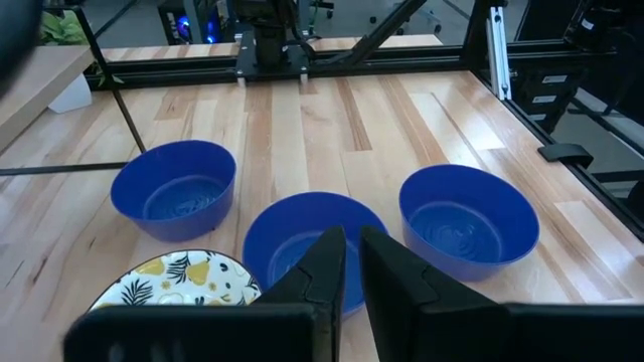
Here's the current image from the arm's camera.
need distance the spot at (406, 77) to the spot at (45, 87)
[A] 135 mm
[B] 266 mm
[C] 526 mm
[C]
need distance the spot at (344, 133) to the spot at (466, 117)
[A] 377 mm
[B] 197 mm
[B]
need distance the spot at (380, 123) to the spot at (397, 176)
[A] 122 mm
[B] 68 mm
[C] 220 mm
[A]
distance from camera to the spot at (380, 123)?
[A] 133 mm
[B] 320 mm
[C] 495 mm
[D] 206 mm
[C]
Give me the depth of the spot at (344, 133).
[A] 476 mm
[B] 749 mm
[A]
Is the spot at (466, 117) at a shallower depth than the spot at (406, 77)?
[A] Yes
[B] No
[A]
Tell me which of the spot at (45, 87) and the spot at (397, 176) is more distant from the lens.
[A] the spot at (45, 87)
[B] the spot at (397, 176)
[B]
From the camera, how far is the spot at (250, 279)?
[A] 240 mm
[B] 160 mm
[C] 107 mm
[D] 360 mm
[A]
